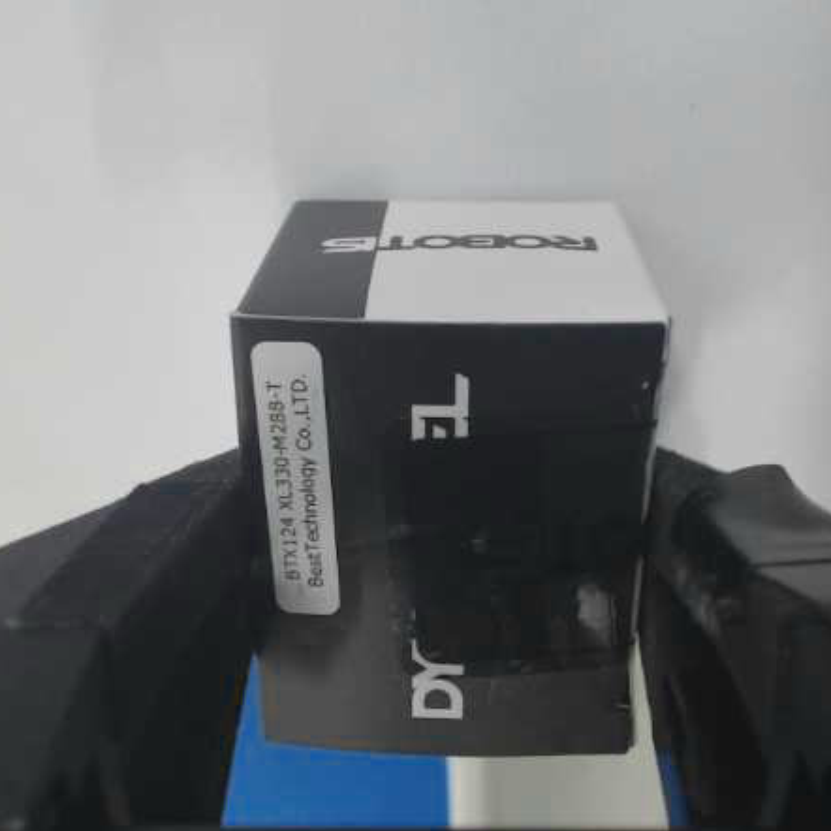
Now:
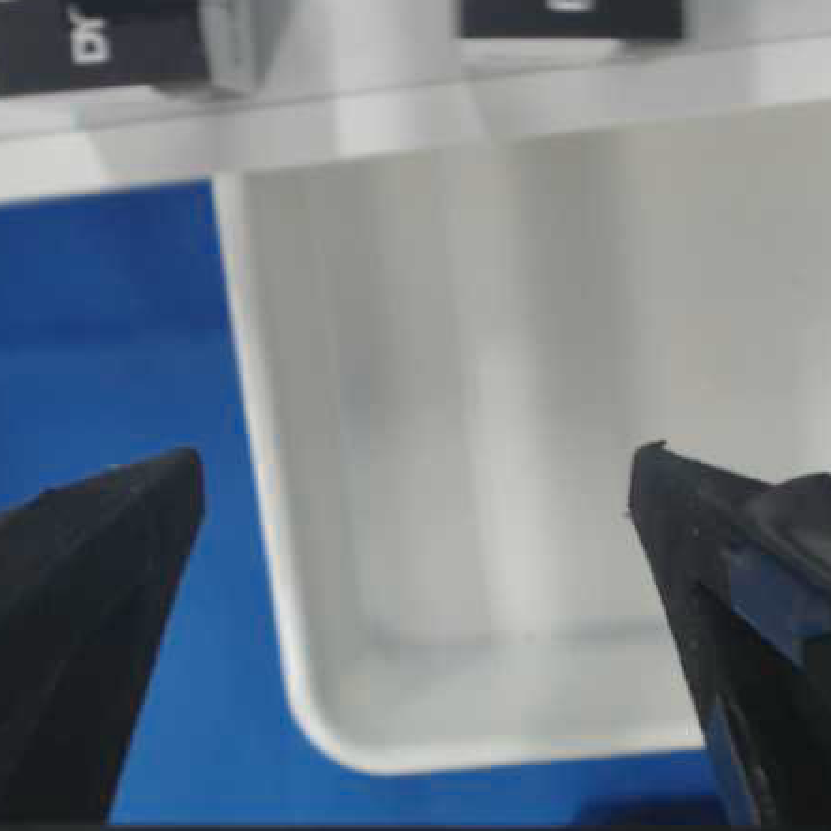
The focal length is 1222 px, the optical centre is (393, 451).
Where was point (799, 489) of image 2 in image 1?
on the gripper
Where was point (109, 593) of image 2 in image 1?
on the gripper
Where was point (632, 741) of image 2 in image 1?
out of view
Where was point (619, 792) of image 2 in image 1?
out of view
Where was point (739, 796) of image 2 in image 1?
on the gripper
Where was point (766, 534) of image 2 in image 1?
on the gripper
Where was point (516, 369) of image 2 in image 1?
hidden
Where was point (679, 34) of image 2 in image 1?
out of view
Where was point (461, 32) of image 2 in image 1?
out of view
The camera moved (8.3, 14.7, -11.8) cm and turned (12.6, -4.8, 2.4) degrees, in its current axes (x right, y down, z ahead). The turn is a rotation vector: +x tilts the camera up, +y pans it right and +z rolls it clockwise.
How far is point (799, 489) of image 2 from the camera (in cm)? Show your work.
Match in image 1: it moves with the camera, so can't triangulate
Depth: about 12.7 cm
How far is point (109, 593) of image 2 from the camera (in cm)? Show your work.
Match in image 1: it moves with the camera, so can't triangulate
Depth: about 12.2 cm
